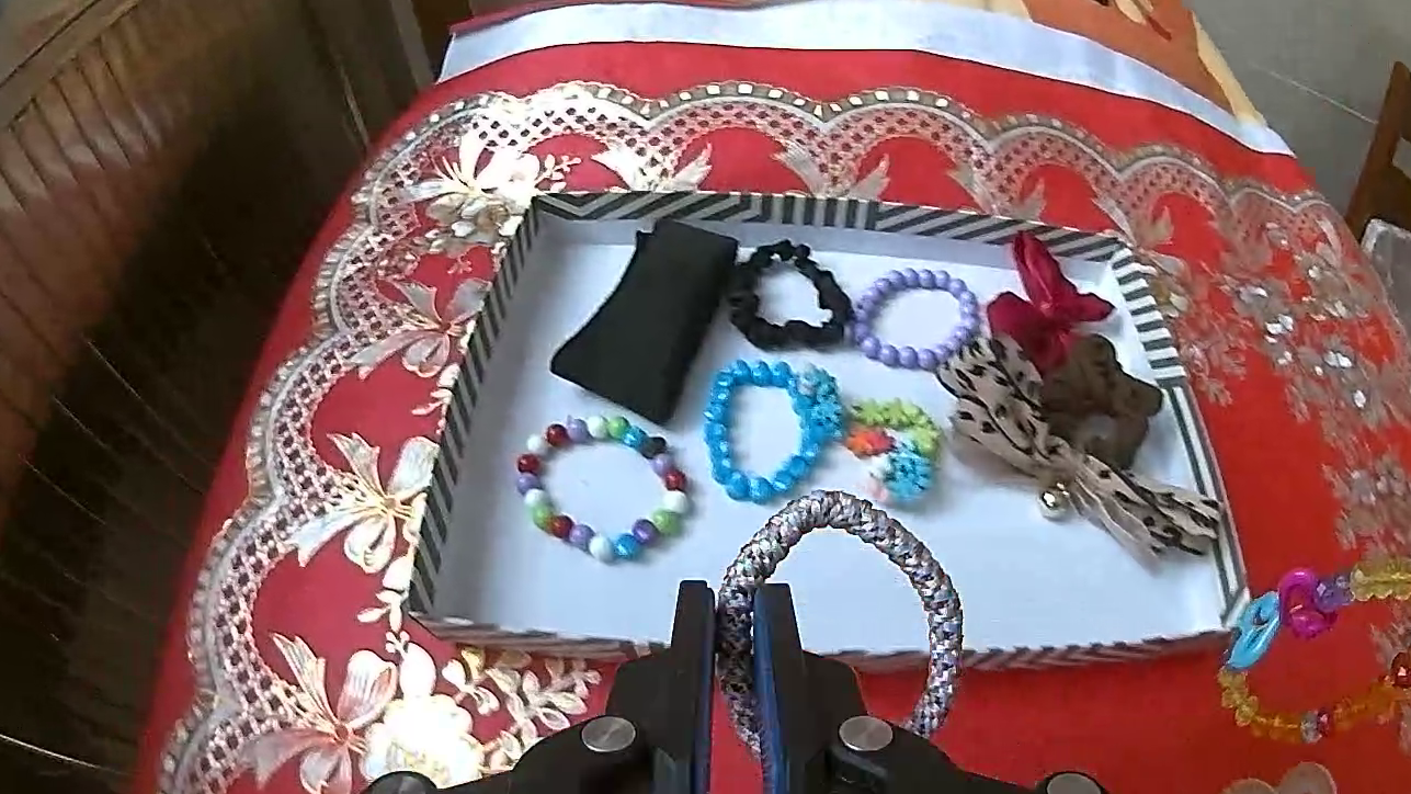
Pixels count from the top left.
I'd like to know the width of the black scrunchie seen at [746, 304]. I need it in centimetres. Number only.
5.6
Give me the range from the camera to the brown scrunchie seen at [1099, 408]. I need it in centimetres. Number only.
27.1
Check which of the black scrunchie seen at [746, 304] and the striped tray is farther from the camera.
black scrunchie
